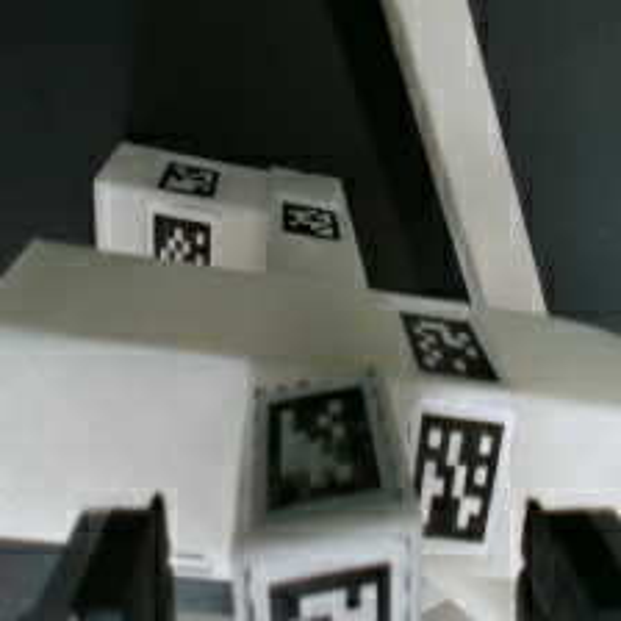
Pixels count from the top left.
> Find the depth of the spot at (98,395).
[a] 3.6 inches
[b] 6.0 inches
[a]
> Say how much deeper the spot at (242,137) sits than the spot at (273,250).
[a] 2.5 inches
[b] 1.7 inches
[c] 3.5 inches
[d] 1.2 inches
[b]
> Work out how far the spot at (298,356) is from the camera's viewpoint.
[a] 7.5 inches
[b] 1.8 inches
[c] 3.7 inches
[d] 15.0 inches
[c]
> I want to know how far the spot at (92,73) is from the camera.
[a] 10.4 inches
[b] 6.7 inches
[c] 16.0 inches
[b]
